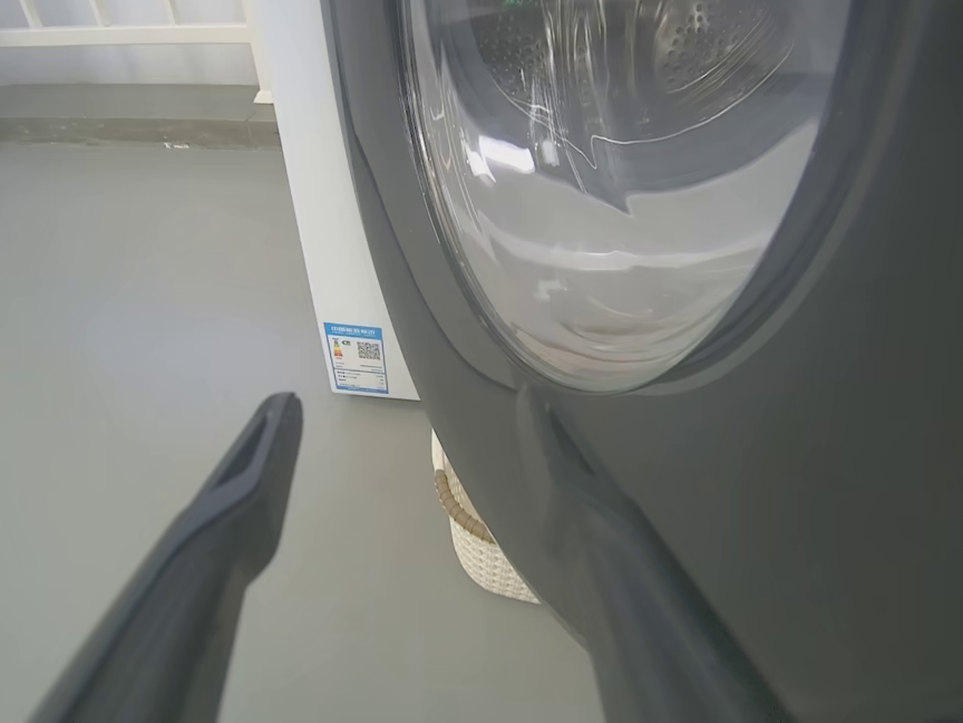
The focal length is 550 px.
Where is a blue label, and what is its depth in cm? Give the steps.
Location: (359, 358)
Edges: (328, 362), (385, 355)
Span in pixels = √((385 − 328)² + (362 − 355)²) = 57 px
Physical span ≈ 6.8 cm
Depth = focal length × physical span / span in pixels = 550 × 6.8 / 57 = 65.6 cm
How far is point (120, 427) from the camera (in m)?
0.662
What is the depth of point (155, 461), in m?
0.624
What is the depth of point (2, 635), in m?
0.481
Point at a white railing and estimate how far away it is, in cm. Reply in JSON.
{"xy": [46, 30], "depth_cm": 124.8}
